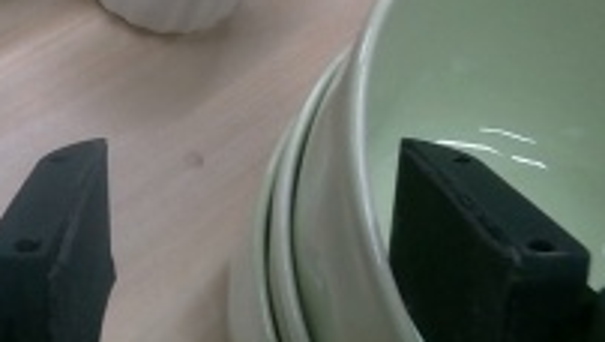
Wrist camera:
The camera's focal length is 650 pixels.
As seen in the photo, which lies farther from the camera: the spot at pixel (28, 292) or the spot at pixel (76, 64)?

The spot at pixel (76, 64).

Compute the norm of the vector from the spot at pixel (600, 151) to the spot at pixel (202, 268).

About 11 cm.

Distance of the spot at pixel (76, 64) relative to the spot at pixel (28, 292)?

About 15 cm.

